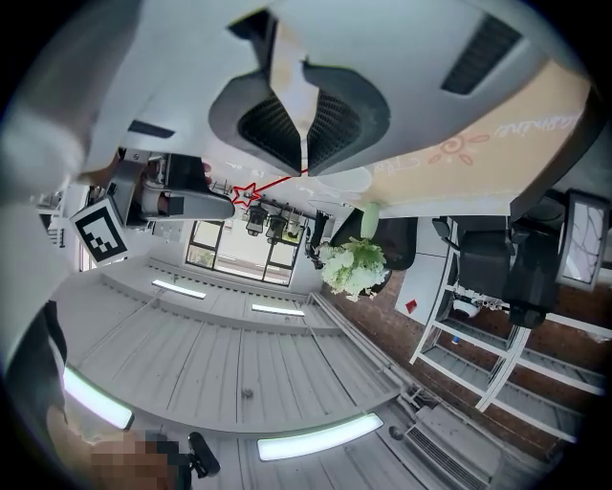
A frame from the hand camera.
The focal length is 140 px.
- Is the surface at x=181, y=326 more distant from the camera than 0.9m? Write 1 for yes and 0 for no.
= 1
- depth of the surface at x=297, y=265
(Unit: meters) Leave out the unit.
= 4.56
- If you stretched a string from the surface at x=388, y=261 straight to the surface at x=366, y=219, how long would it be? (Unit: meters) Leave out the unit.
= 0.21
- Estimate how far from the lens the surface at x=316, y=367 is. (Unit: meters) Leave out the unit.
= 1.99
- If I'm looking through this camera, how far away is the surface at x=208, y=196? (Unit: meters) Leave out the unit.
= 0.14
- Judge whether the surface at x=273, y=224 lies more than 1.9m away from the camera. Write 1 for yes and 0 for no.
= 1
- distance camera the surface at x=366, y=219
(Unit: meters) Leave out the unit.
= 0.47
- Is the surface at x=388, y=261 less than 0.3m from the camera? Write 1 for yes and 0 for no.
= 0
